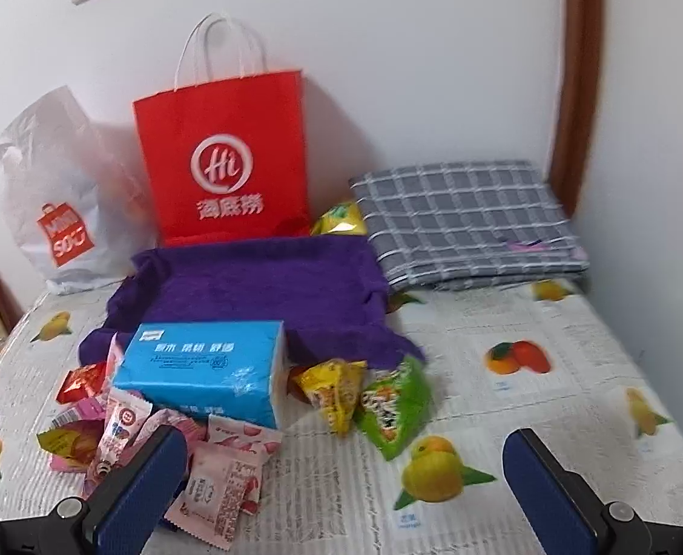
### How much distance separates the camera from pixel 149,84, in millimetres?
Pixel 149,84 sits about 486 millimetres away.

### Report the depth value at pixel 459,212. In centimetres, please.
About 56.4 centimetres from the camera.

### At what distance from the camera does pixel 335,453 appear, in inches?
It's roughly 11.3 inches from the lens.

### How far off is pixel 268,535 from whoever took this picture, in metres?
The camera is 0.222 metres from pixel 268,535.

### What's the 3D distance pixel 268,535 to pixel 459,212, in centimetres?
I get 51.0 centimetres.

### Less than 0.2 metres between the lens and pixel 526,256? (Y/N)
N

